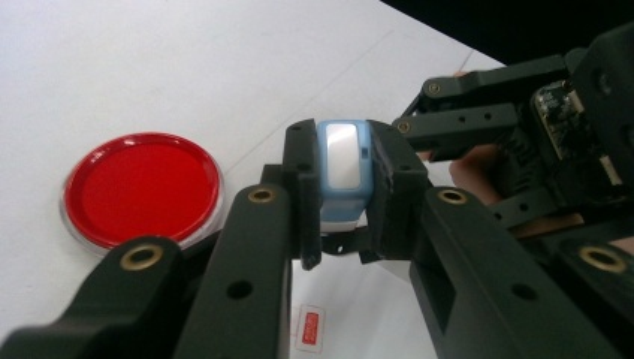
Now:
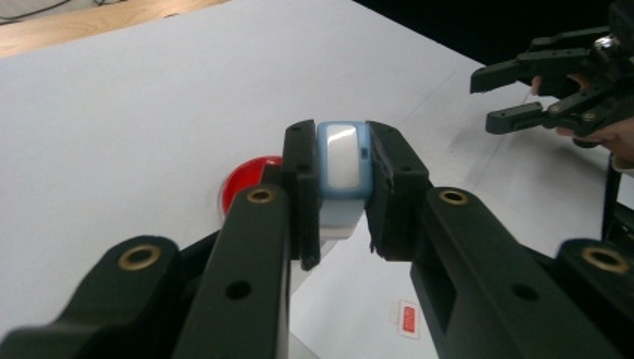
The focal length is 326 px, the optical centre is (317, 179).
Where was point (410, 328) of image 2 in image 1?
[311, 339]
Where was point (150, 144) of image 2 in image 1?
out of view
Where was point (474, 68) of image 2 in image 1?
[415, 26]
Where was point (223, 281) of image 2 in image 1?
on the gripper
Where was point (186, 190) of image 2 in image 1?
[24, 180]
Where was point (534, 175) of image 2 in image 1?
hidden
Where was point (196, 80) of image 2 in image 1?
[63, 35]
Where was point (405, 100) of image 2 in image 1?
[334, 62]
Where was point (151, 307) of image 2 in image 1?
on the gripper
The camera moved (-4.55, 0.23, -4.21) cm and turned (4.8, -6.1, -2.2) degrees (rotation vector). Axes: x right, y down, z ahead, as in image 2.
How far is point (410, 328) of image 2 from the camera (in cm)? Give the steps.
Match in image 1: (311, 339)
Lens distortion: small
Corrected for the turn = (311, 339) rotated by (-4.8, 6.1, 2.2) degrees = (339, 375)
Parallax in x = 339 - 410 = -71 px
Pixels from centre = 339 - 317 = 22 px
Depth = (focal length * move right - pixels from centre * move ahead) / parallax = (326 * (-4.55) - 22 * (-4.21)) / (-71) = (-1483.3 - (-92.62)) / (-71) = -1390.68 / (-71) = 19.6 cm
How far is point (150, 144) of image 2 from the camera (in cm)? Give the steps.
Match in image 1: out of view, so can't triangulate
Depth ≈ 25.3 cm
